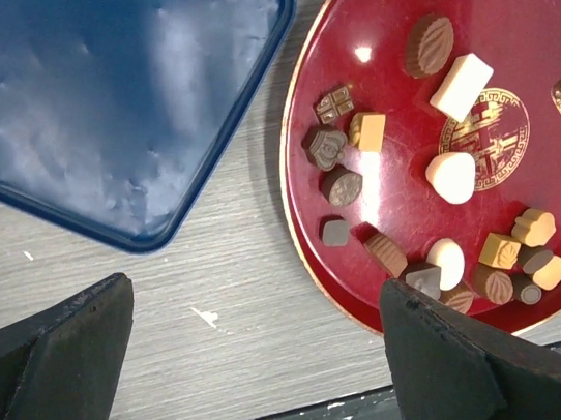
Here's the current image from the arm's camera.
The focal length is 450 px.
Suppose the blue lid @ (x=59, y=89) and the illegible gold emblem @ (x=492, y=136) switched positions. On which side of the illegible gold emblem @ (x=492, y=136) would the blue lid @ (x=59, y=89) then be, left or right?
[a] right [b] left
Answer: a
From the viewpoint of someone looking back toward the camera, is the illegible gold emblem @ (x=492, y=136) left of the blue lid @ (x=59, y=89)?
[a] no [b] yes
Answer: b
